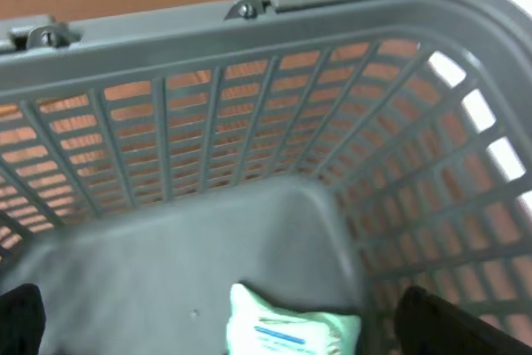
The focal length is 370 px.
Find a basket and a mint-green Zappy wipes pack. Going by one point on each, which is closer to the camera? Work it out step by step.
Basket: pixel (376, 89), depth ≈ 28.7 cm
Mint-green Zappy wipes pack: pixel (287, 345), depth ≈ 33.5 cm
Comparison: 28.7 < 33.5
Answer: basket
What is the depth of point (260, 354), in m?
0.33
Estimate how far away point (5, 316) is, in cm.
8.4
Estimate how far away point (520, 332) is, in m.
0.25
